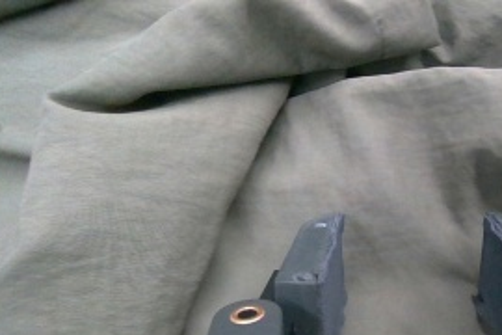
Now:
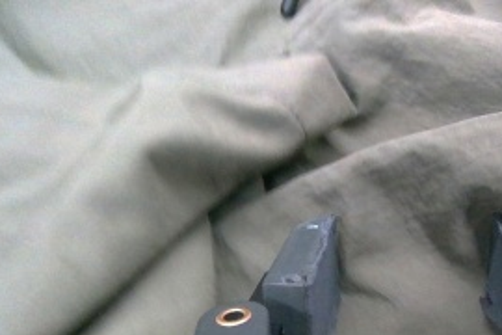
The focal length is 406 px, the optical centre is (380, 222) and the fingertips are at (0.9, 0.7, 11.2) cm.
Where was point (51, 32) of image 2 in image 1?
out of view
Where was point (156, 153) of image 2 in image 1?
out of view
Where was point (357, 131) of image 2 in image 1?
out of view
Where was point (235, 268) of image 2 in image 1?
[407, 15]
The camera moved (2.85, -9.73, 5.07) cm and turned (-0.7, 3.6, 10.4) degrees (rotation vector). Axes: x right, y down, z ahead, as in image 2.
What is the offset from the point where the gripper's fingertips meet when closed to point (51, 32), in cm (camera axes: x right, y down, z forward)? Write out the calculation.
In image 1: out of view, so can't triangulate
Depth by eye: about 18.5 cm
Right of the camera: about -15.2 cm
Down from the camera: about -8.8 cm
From the fingertips = (right, down, depth) - fingertips = (-15.2, -8.8, 18.5) - (0.9, 0.7, 11.2) = (-16.1, -9.5, 7.3) cm
Between the fingers? no
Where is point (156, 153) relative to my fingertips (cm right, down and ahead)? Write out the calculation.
In image 1: out of view, so can't triangulate
Depth by eye: about 10.2 cm
Right of the camera = (x - centre x) * depth / focal length = (156 - 380) * 10.2 / 406 = -5.6 cm
Down from the camera = (y - centre y) * depth / focal length = (153 - 222) * 10.2 / 406 = -1.7 cm
From the fingertips = (right, down, depth) - fingertips = (-5.6, -1.7, 10.2) - (0.9, 0.7, 11.2) = (-6.5, -2.4, -1.0) cm
Between the fingers? no
